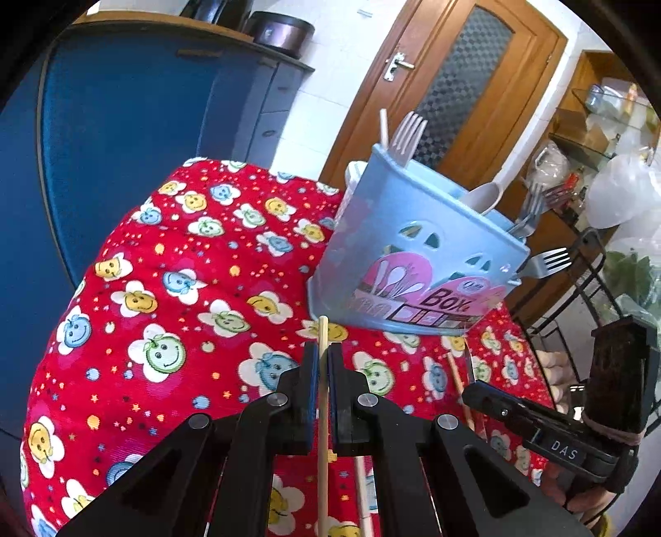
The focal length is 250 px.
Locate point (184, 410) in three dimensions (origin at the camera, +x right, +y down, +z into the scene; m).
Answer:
(-0.081, 0.073, 0.117)

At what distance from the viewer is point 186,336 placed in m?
0.147

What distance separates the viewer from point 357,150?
1208 mm

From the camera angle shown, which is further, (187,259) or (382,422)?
(187,259)

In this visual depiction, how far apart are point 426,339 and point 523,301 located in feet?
1.414

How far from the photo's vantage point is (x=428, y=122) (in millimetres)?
1038

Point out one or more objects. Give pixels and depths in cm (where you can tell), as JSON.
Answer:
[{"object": "wooden chopstick", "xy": [323, 412]}, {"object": "blue utensil box", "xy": [412, 256], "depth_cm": 16.1}, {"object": "red-clothed bench", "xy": [165, 288], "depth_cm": 17.6}]

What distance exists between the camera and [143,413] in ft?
0.341

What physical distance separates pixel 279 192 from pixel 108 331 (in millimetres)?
273

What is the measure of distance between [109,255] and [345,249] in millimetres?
209

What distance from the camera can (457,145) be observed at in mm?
1075

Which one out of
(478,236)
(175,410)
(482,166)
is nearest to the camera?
(175,410)

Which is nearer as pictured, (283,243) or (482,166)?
(283,243)

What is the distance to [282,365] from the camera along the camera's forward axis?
157mm

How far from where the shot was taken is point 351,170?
0.280 meters

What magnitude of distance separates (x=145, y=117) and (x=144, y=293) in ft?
1.414

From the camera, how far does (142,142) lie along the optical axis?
0.366 metres

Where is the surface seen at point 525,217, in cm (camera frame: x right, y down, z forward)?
(21.1, -6.9, 20.2)
